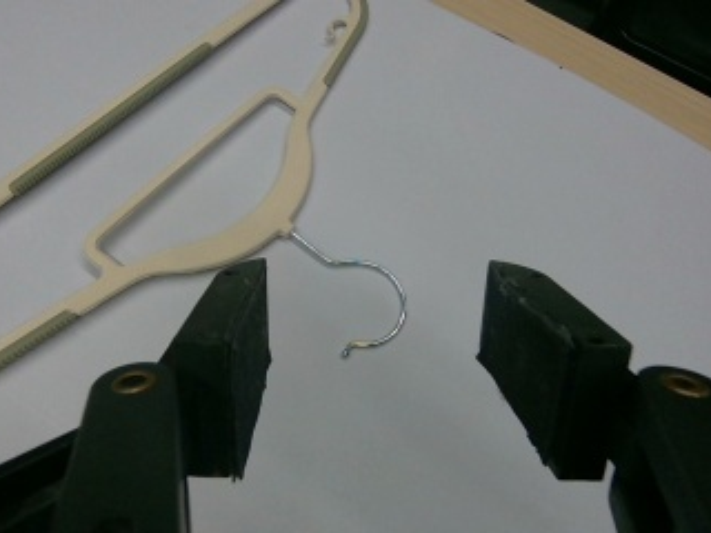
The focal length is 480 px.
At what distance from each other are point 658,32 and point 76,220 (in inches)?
36.75

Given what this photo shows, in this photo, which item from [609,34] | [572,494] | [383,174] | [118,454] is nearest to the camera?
[118,454]

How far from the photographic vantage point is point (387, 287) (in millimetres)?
255

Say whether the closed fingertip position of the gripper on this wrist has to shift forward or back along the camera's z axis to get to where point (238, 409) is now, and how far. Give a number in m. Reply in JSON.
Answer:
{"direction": "back", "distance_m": 0.038}

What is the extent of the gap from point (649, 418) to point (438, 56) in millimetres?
334

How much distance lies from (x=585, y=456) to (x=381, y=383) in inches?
6.26

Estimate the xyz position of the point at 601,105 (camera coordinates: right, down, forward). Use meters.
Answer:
(0.175, -0.115, 0.350)

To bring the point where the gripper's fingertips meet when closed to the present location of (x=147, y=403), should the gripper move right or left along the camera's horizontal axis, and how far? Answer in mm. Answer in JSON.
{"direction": "left", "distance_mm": 31}

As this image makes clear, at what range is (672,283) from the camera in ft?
0.940

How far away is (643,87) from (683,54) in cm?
55.2

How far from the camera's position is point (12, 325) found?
0.215 meters

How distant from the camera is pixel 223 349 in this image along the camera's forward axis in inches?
2.77

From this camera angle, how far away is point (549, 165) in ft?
1.033

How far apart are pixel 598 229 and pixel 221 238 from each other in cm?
22.2

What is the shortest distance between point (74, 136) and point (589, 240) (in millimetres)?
304

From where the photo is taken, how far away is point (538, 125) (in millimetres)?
331

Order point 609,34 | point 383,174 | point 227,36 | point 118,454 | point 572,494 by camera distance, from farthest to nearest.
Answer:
point 609,34, point 227,36, point 383,174, point 572,494, point 118,454

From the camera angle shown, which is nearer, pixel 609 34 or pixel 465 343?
pixel 465 343

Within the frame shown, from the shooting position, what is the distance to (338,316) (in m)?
0.244

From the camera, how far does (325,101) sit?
1.022 feet

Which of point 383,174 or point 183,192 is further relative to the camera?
point 383,174

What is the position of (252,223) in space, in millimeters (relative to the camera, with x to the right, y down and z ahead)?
(-56, -23, 257)

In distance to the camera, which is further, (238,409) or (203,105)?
(203,105)

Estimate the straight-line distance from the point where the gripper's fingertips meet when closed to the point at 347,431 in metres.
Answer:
0.126

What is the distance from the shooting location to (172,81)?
0.298 m

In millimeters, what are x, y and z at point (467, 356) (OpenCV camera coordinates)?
(56, 45, 245)

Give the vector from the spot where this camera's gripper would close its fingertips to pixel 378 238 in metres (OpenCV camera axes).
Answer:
(0.009, -0.022, 0.156)
